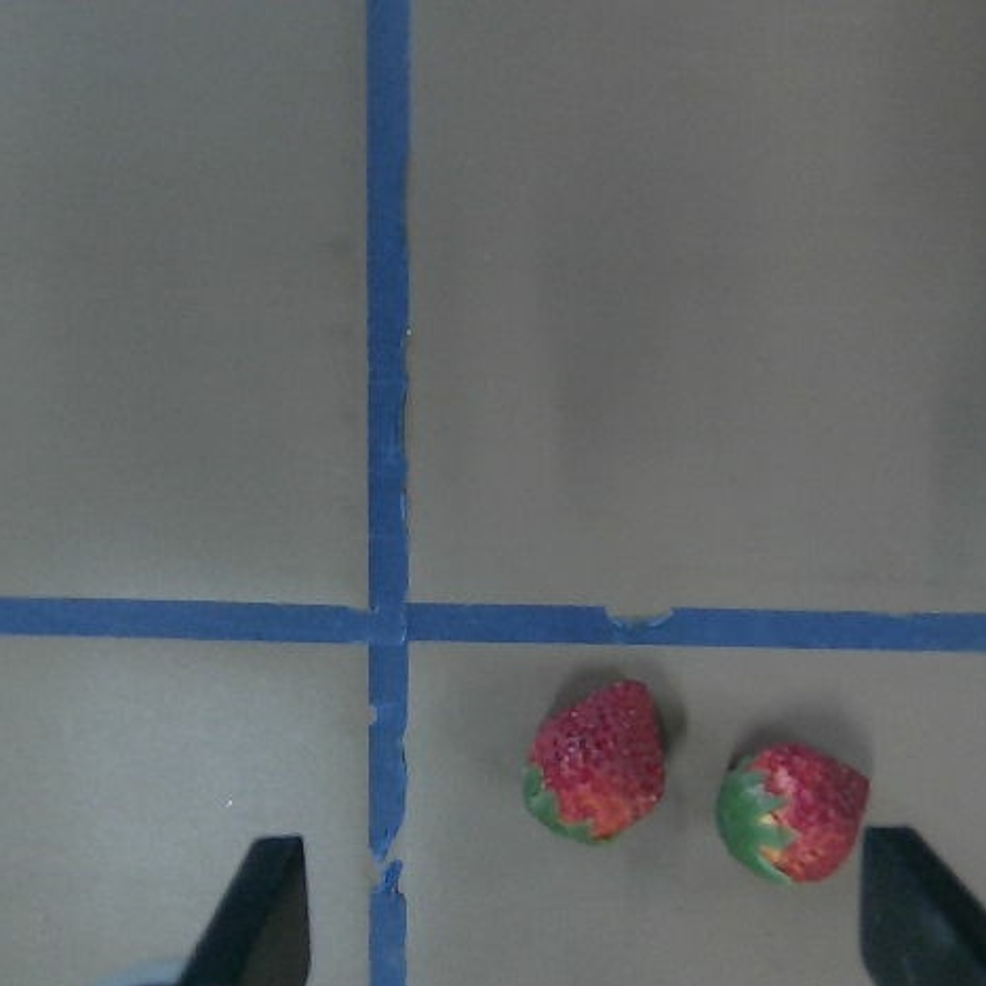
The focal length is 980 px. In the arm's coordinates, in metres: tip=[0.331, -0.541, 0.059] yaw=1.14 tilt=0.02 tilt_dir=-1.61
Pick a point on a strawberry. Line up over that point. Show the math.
Strawberry: at (597, 757)
Where the gripper would land: (564, 730)
Error right in the image: about 0.007 m
Error up in the image: about -0.005 m
Image right, in the arm's axes = (cos(yaw), sin(yaw)) = (cos(1.14), sin(1.14)) = (0.418, 0.909)
Image up, in the arm's axes = (-sin(yaw), cos(yaw)) = (-0.909, 0.418)
Move = error right * image right + error up * image up = 0.007 * (0.418, 0.909) + (-0.005) * (-0.909, 0.418) = (0.007, 0.004) m
Goal = tip + move = (0.331, -0.541) + (0.007, 0.004) = (0.338, -0.537) m
Distance to move = sqrt(0.007^2 + 0.004^2) = 0.008 m
Lined up before the move (within 0.02 m)? 0.008 < 0.02, so yes
